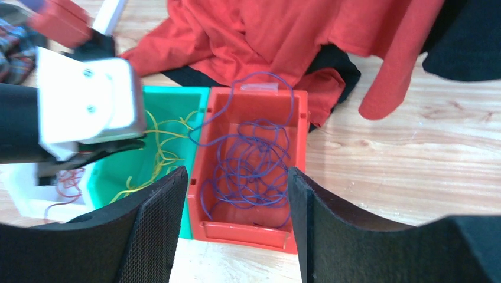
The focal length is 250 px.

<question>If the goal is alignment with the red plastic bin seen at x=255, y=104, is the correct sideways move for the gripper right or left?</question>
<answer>right</answer>
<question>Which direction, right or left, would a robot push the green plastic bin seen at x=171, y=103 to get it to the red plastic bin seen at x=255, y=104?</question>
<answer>right</answer>
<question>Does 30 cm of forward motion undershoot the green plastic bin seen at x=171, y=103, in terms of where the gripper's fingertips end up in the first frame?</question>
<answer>no</answer>
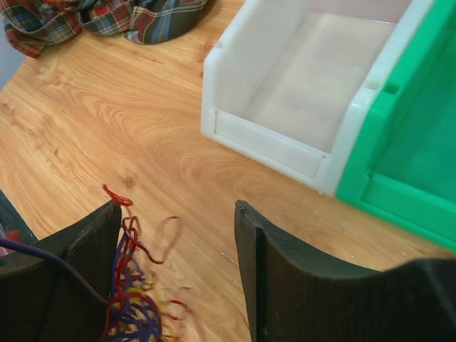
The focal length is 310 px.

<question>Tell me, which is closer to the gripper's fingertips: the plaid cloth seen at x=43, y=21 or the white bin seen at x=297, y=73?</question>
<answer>white bin</answer>
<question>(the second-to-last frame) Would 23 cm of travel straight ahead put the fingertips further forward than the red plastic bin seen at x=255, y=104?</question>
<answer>yes</answer>
